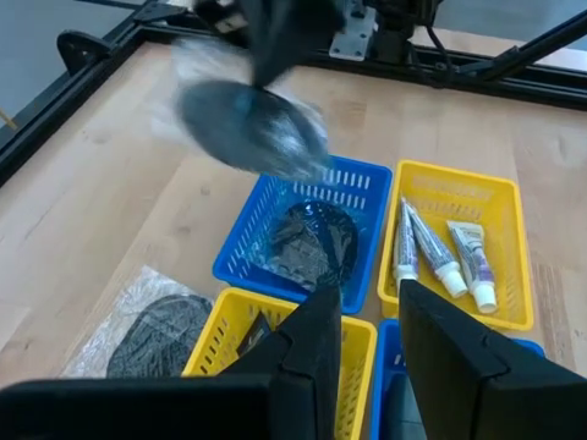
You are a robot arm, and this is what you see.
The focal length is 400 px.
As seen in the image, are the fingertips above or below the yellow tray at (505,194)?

Below

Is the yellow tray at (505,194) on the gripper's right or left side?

Right

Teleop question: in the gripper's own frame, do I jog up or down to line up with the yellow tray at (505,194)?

Down

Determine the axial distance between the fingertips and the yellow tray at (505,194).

255 mm

